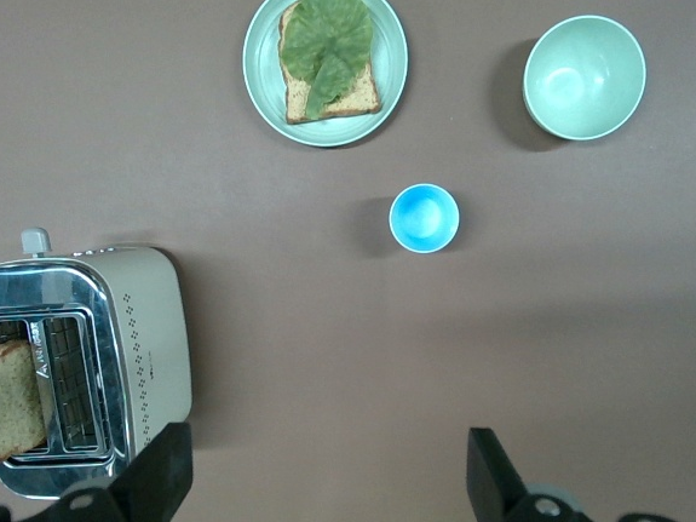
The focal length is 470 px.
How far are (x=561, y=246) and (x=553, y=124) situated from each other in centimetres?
15.3

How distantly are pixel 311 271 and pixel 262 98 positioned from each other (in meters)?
0.225

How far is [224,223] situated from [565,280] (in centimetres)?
45.3

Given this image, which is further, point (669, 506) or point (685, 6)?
point (669, 506)

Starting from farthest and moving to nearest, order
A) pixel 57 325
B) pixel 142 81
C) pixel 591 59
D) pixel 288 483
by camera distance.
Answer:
pixel 288 483 > pixel 142 81 > pixel 591 59 > pixel 57 325

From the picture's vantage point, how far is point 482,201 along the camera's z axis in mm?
600

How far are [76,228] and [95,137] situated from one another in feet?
0.403

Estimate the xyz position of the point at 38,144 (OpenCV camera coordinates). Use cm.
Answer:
(-40.7, -15.2, 62.7)

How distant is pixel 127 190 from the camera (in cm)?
62.6

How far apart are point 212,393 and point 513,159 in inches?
20.03

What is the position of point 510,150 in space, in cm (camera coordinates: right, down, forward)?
(20.5, -13.9, 59.1)

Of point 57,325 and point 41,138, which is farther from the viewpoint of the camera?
point 41,138

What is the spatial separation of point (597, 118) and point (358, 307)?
0.373 metres

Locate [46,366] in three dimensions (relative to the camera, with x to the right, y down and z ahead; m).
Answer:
(-0.302, 0.106, 0.470)

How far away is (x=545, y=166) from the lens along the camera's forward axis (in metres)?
0.590

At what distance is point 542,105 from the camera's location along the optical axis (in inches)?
22.28

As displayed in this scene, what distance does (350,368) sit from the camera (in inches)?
24.93

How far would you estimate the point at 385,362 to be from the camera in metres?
0.629

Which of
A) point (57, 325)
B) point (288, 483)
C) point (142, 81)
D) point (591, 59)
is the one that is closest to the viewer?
point (57, 325)

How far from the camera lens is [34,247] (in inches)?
19.96

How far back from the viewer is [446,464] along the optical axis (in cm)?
63.9

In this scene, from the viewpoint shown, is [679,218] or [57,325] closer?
[57,325]

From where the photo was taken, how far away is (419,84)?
0.590 m
